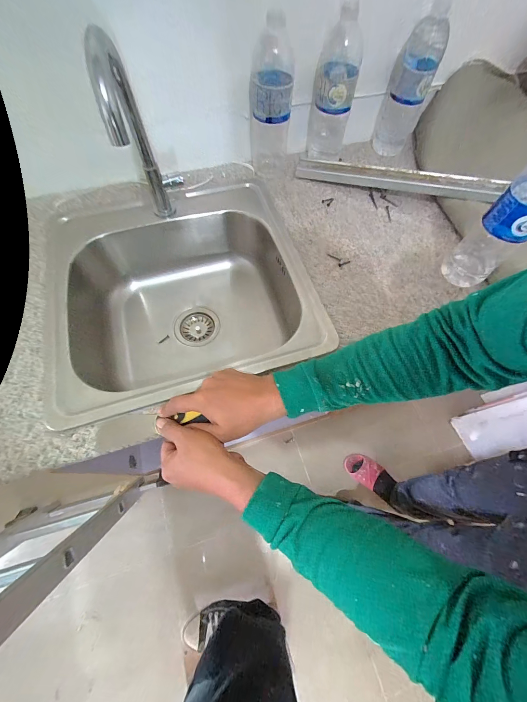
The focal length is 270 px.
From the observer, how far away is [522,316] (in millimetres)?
240

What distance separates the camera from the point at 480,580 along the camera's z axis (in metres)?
0.230

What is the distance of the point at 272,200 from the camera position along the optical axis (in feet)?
2.064

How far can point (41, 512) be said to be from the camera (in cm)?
101.7

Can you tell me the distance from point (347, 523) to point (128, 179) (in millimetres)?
780

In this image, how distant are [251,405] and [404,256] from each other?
460 millimetres

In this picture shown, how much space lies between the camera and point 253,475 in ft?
1.033

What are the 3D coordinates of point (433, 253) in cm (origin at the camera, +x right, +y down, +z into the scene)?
(35.4, -20.2, 56.1)

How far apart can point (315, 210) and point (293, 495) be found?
58.3 cm

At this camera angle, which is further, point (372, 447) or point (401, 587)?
point (372, 447)

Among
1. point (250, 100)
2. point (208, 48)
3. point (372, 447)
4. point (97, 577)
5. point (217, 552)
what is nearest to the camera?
point (208, 48)

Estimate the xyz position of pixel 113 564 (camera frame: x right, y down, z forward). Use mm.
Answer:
(-579, 825, 1042)

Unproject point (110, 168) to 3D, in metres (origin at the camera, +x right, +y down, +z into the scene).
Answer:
(-0.338, -0.403, 0.596)

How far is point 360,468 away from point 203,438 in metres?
1.028

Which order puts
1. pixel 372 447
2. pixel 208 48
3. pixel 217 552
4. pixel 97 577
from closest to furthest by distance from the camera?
pixel 208 48
pixel 97 577
pixel 217 552
pixel 372 447

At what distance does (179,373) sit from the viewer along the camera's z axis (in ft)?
2.018

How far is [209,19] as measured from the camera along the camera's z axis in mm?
446

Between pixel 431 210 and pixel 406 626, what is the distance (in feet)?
2.398

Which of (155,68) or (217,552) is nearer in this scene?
(155,68)

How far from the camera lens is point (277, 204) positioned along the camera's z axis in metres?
0.625

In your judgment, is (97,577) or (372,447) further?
(372,447)

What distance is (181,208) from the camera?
627mm

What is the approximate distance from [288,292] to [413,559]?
54.7cm
